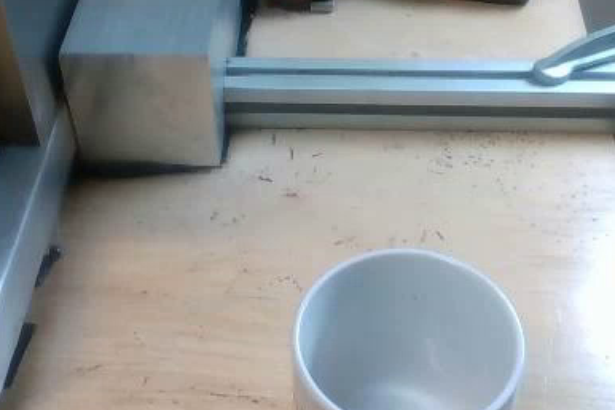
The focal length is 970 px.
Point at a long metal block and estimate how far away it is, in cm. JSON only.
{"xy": [152, 23], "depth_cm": 52.4}
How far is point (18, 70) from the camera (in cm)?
46.1
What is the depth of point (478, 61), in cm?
57.7
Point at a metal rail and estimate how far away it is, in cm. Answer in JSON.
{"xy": [430, 88], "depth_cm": 56.1}
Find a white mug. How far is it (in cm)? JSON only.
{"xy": [410, 367], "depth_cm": 42.8}
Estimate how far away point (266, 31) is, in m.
0.66
